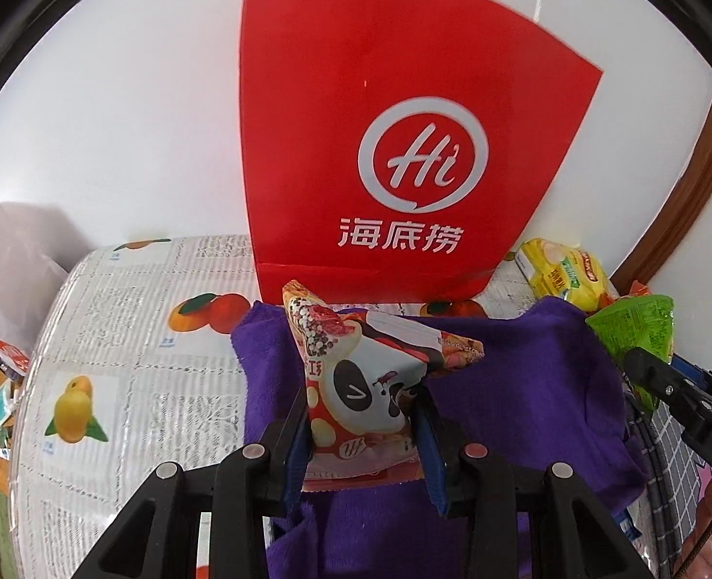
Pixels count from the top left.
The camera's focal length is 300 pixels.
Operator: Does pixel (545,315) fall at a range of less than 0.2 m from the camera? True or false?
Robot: false
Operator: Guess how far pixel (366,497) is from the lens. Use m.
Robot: 0.163 m
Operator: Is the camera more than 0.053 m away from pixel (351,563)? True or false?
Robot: true
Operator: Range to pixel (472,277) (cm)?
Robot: 26.7 cm
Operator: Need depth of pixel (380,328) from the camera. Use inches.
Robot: 3.9 in
